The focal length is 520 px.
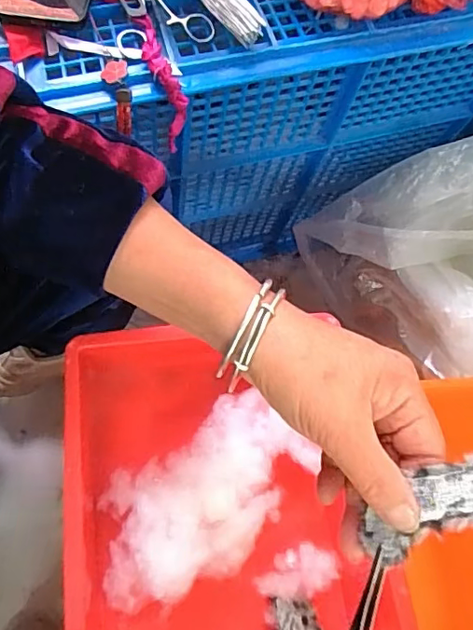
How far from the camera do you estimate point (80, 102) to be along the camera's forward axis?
39.2 centimetres

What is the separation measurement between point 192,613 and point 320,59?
0.48m

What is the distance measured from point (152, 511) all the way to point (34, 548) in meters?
0.46

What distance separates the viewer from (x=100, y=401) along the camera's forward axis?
1.734 ft

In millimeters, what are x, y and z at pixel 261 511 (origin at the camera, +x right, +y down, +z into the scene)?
(15, 150, 477)

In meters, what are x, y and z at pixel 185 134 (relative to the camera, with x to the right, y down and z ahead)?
(-0.054, -0.188, 0.495)

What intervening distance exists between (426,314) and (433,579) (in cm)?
25.1

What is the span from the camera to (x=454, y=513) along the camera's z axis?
0.939 ft

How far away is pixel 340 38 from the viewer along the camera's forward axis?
43.4 centimetres

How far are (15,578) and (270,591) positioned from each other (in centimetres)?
45.6

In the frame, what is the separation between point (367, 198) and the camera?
0.60 metres

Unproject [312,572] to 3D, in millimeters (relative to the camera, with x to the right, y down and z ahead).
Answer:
(58, 206, 510)

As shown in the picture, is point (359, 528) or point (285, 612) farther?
point (285, 612)

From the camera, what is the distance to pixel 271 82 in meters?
0.45

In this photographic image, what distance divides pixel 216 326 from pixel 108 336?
0.18 metres

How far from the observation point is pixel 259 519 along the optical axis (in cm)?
47.6

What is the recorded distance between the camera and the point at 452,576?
0.48m

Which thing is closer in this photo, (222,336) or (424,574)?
(222,336)

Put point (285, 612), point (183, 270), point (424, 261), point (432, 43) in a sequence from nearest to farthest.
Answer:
point (183, 270) < point (432, 43) < point (285, 612) < point (424, 261)

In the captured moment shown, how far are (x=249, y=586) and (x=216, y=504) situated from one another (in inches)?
3.49

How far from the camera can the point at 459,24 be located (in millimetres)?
457

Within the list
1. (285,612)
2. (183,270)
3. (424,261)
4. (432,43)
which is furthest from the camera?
(424,261)

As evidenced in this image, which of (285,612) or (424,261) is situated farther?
(424,261)
